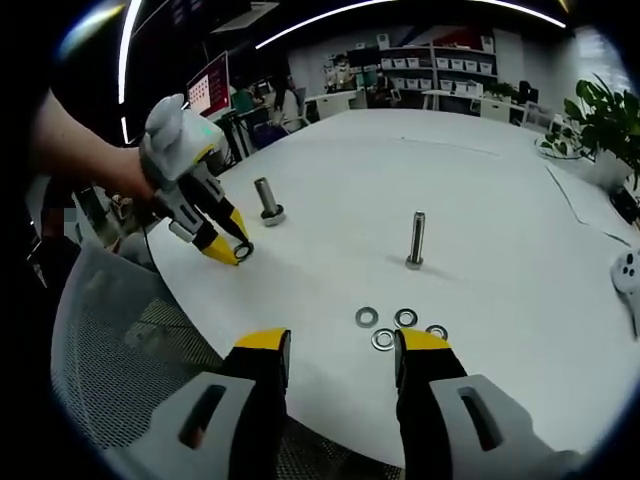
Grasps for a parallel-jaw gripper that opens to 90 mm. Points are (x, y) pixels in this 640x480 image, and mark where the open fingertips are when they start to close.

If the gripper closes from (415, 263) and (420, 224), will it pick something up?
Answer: Yes

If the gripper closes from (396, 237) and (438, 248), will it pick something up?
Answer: Yes

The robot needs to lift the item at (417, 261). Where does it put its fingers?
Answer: [[405, 239], [430, 243]]

